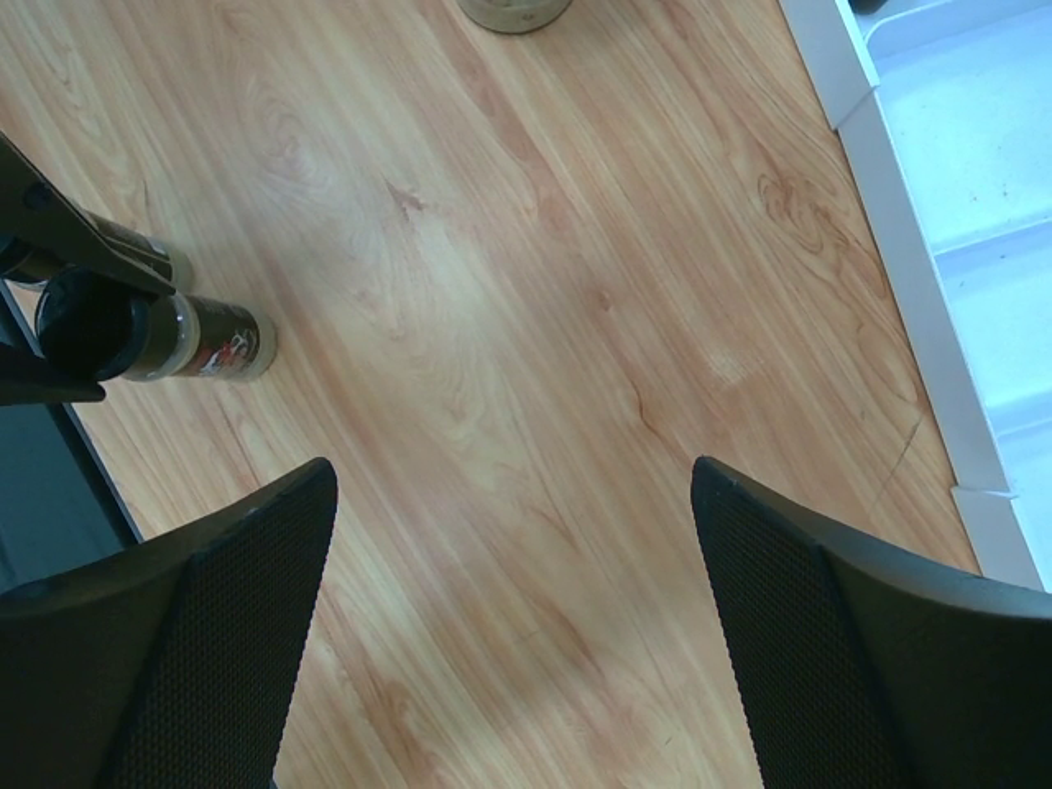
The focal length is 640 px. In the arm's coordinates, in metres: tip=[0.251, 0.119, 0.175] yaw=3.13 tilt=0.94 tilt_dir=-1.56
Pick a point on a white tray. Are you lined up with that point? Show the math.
White tray: pixel (932, 89)
Going straight down, the gripper lands at: (529, 457)
Offset right in the image: about 0.193 m
Offset up in the image: about 0.175 m
Image right, in the arm's axes = (cos(yaw), sin(yaw)) = (cos(3.13), sin(3.13)) = (-1.000, 0.012)
Image up, in the arm's axes = (-sin(yaw), cos(yaw)) = (-0.012, -1.000)
Move = offset right * image right + offset up * image up = 0.193 * (-1.000, 0.012) + 0.175 * (-0.012, -1.000) = (-0.195, -0.173) m
Target = tip + move = (0.251, 0.119) + (-0.195, -0.173) = (0.056, -0.054) m
Distance to move = sqrt((-0.195)^2 + (-0.173)^2) = 0.261 m
Lined up (within 0.02 m)? 0.261 >= 0.02, so no
